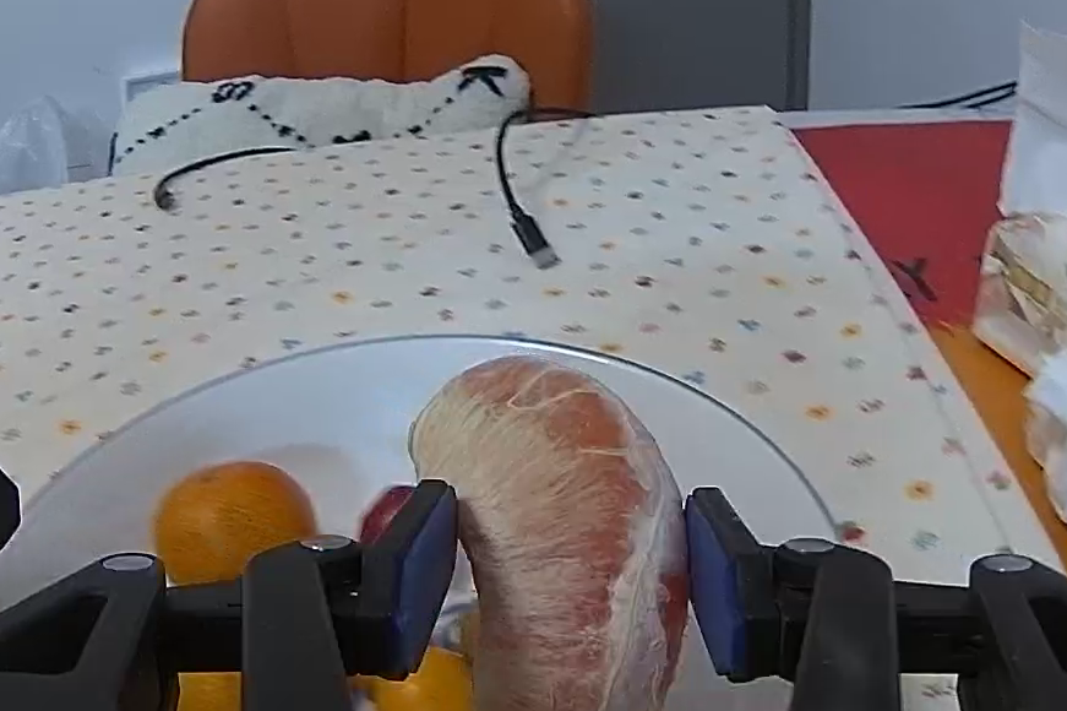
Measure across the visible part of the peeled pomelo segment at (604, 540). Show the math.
Physical span ≈ 3.1 cm
Edges: (473, 573), (682, 522)
Span in the image = √((682 - 473)² + (573 - 522)²) = 215 px
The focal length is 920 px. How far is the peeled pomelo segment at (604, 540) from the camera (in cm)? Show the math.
Depth = focal length · physical span / span in the image = 920 · 3.1 / 215 = 13.3 cm
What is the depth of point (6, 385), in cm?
32.8
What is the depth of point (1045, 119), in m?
0.274
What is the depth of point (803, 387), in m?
0.299
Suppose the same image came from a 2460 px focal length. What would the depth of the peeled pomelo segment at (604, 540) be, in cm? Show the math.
Depth = focal length · physical span / span in the image = 2460 · 3.1 / 215 = 35.5 cm
